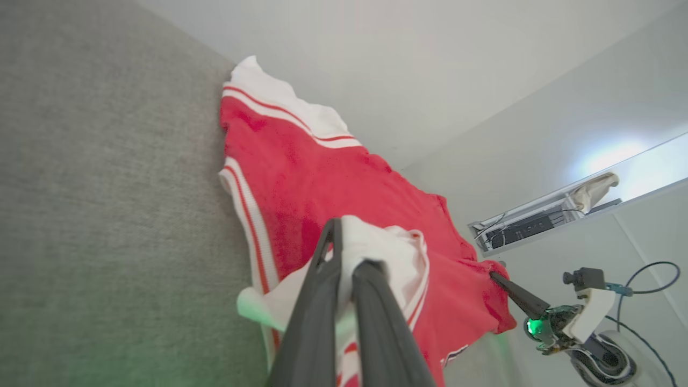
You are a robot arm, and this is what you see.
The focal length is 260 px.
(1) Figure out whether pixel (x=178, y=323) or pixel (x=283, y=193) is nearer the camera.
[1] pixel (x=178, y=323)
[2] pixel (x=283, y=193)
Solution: [1]
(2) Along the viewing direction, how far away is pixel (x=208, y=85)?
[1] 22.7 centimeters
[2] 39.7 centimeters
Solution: [1]
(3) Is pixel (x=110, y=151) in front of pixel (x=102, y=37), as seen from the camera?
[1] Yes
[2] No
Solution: [1]
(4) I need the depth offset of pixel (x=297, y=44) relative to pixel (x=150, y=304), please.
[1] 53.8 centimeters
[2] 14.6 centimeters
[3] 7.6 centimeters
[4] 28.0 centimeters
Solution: [4]
